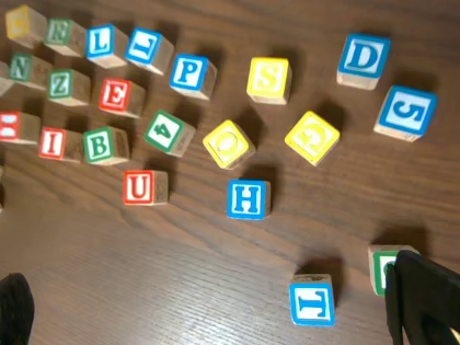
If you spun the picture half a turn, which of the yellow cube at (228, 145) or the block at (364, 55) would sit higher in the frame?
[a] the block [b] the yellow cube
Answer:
b
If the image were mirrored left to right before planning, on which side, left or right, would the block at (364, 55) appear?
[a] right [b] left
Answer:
b
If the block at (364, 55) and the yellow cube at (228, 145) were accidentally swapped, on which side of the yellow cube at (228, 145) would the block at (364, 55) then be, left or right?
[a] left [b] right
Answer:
a
